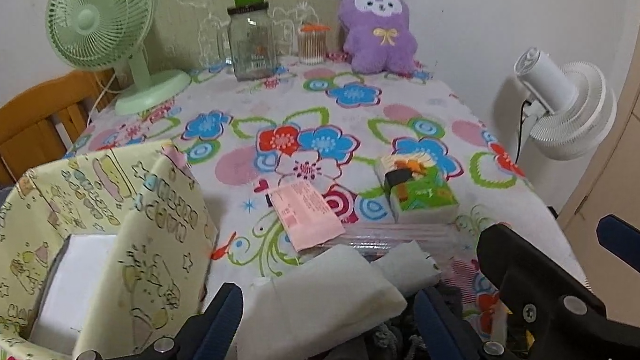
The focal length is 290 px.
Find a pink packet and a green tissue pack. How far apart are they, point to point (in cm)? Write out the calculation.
Pink packet: pixel (309, 213), depth ≈ 22.0 cm
Green tissue pack: pixel (417, 189), depth ≈ 22.7 cm
Difference in the image plane ≈ 8.9 cm
Depth difference = 22.7 − 22.0 = 0.7 cm
Total distance = √(difference in the image plane² + depth difference²) = √(8.9² + 0.7²) = 8.9 cm
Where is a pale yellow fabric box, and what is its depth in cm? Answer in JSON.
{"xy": [89, 241], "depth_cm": 21.0}
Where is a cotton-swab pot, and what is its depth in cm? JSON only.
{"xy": [312, 44], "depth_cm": 47.9}
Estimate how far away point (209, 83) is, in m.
0.476
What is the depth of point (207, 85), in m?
0.466
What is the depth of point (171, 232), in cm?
15.3
